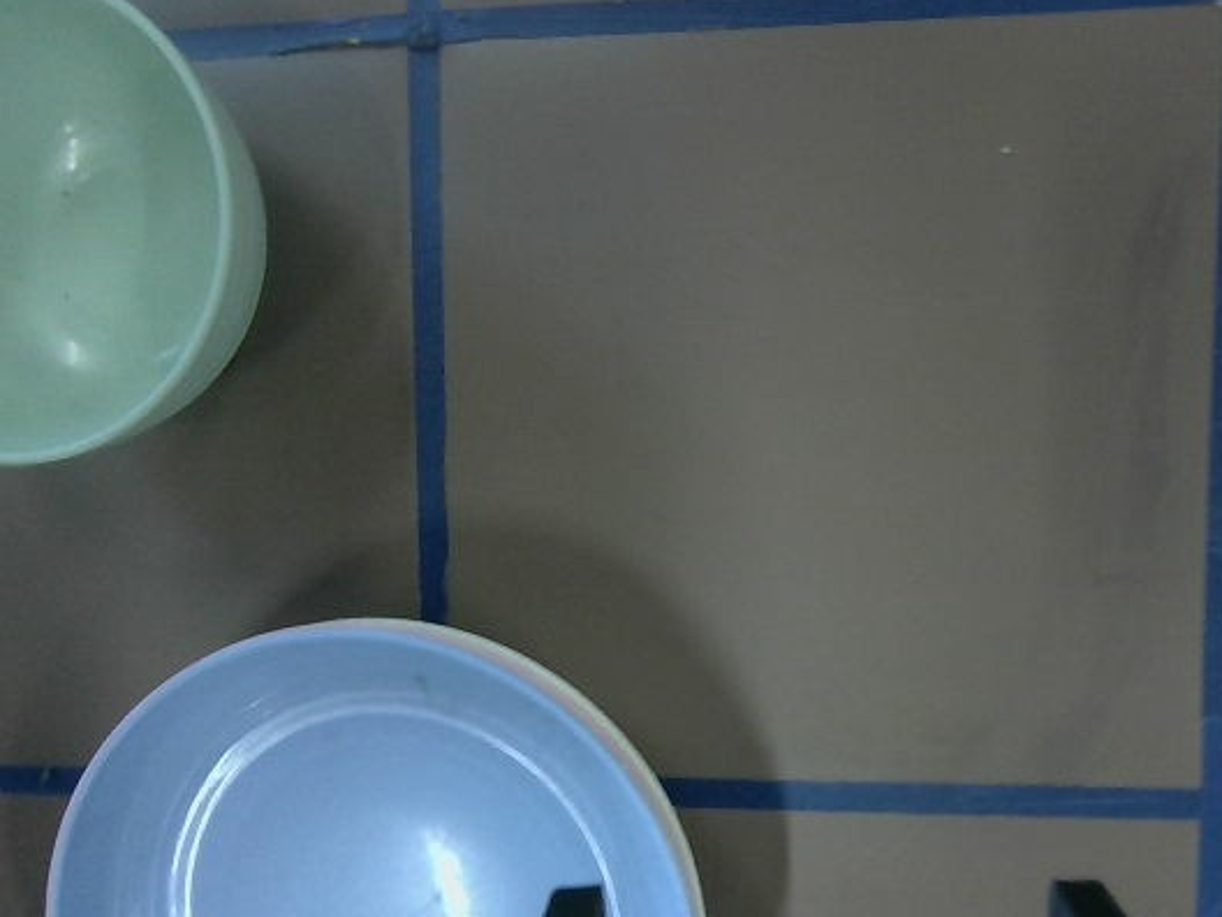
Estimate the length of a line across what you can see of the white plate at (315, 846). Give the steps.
Physical span ≈ 19.2 cm
Opposite edges: (54, 861), (690, 861)
Span in the image = 690 − 54 = 636 px
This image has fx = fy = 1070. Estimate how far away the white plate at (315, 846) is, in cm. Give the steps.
Distance = focal length × physical span ÷ span in the image = 1070 × 19.2 ÷ 636 = 32.3 cm
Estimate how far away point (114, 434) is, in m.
0.29
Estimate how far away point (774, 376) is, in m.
0.33
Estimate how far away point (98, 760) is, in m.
0.32
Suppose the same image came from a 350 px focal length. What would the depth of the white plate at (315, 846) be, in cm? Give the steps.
Distance = focal length × physical span ÷ span in the image = 350 × 19.2 ÷ 636 = 10.6 cm
